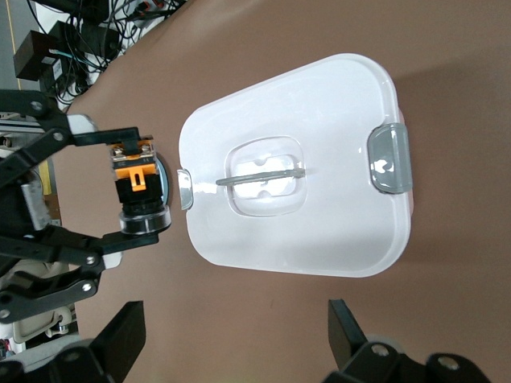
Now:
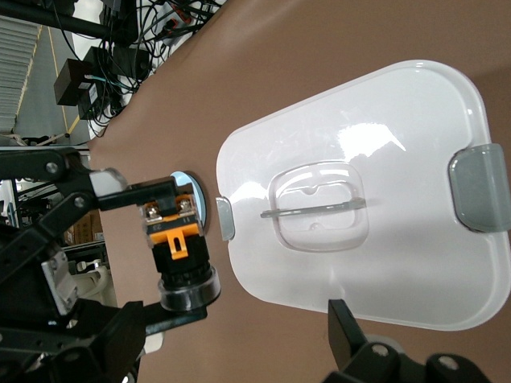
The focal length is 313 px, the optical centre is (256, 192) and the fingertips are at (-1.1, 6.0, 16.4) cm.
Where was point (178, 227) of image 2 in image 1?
[139, 165]
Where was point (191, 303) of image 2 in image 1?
[145, 228]
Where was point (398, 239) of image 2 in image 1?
[328, 202]
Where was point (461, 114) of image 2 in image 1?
[378, 98]
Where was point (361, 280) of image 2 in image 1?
[298, 239]
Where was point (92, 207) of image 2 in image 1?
[68, 143]
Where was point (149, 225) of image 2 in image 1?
[115, 162]
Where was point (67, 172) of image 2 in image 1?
[49, 112]
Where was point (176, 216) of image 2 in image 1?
[138, 156]
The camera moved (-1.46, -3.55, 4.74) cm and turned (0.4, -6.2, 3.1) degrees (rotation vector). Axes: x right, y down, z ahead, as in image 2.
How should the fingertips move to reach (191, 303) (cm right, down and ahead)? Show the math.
Match in image 1: (145, 228)
Lens distortion: small
Without the rotation = (145, 228) rotated by (-0.4, 6.2, -3.1) degrees = (184, 234)
Shift in y = 234 - 303 = -69 px
Pixels from centre = 234 - 192 = 42 px
Depth = (focal length × move down - pixels from centre × move ahead) / shift = (313 × (-3.55) - 42 × 4.74) / (-69) = (-1111.15 - 199.08) / (-69) = -1310.23 / (-69) = 19.0 cm
Right of the camera = (x - centre x) × depth / focal length = (191 - 256) × 19.0 / 313 = -3.9 cm
Down from the camera = (y - centre y) × depth / focal length = (303 - 192) × 19.0 / 313 = 6.7 cm
From the fingertips = (right, down, depth) - fingertips = (-3.9, 6.7, 19.0) - (-1.1, 6.0, 16.4) = (-2.8, 0.7, 2.6) cm
Between the fingers? no
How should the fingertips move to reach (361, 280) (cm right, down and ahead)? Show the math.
Match in image 1: (298, 239)
Lens distortion: small
Without the rotation = (298, 239) rotated by (-0.4, 6.2, -3.1) degrees = (336, 239)
Shift in y = 239 - 280 = -41 px
Pixels from centre = 239 - 192 = 47 px
Depth = (focal length × move down - pixels from centre × move ahead) / shift = (313 × (-3.55) - 47 × 4.74) / (-41) = (-1111.15 - 222.78) / (-41) = -1333.93 / (-41) = 32.5 cm
Right of the camera = (x - centre x) × depth / focal length = (361 - 256) × 32.5 / 313 = 10.9 cm
Down from the camera = (y - centre y) × depth / focal length = (280 - 192) × 32.5 / 313 = 9.1 cm
From the fingertips = (right, down, depth) - fingertips = (10.9, 9.1, 32.5) - (-1.1, 6.0, 16.4) = (12.0, 3.1, 16.1) cm
Between the fingers? no
